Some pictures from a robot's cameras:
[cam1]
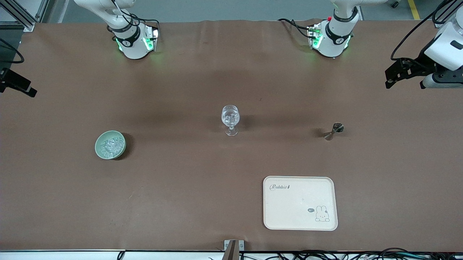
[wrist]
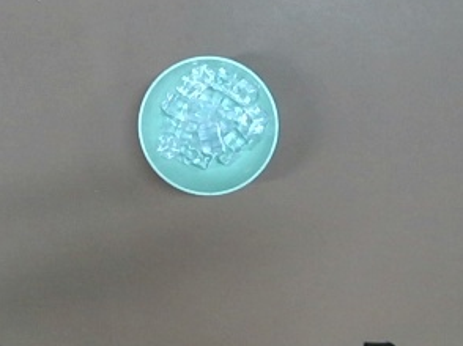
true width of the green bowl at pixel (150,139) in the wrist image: 139 millimetres
